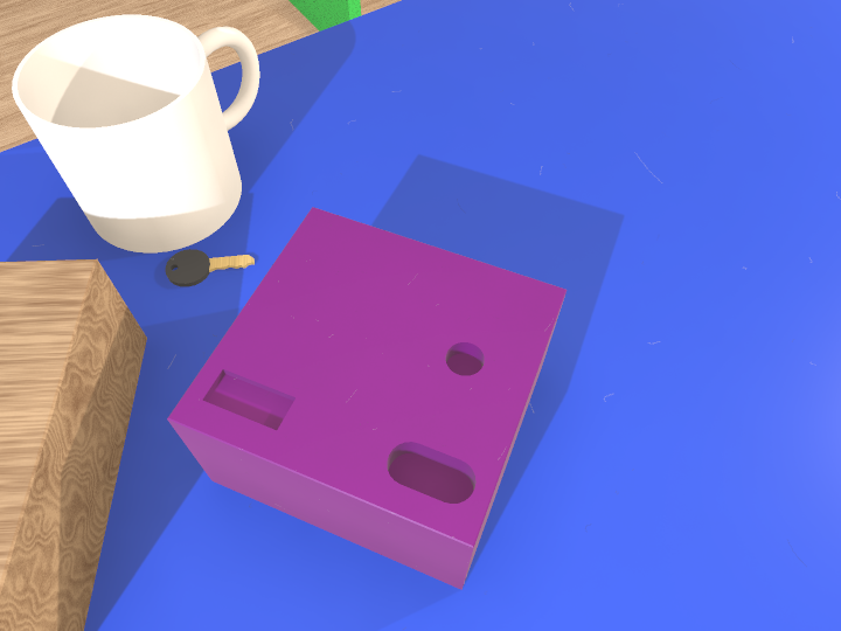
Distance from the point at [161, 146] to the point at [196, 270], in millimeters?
69 mm.
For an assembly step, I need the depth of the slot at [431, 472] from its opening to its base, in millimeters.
10 mm.
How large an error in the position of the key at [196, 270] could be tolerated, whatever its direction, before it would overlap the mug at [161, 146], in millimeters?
4 mm.
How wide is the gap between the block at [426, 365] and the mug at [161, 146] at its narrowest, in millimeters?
76 mm.
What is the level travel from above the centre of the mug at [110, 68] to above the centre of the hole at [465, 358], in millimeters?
218 mm.
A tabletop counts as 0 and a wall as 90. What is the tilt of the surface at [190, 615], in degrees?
0 degrees.
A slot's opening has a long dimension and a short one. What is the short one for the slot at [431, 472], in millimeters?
16 mm.
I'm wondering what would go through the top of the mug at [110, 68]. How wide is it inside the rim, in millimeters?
83 mm.
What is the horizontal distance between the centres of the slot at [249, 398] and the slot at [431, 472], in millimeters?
71 mm.
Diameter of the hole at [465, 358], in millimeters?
15 mm.
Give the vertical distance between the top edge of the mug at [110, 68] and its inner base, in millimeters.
80 mm.
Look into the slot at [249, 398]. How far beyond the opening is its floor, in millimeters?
4 mm.
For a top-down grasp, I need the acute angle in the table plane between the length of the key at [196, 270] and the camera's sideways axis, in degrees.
24 degrees.
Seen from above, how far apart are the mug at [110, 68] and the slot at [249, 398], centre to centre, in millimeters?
183 mm.
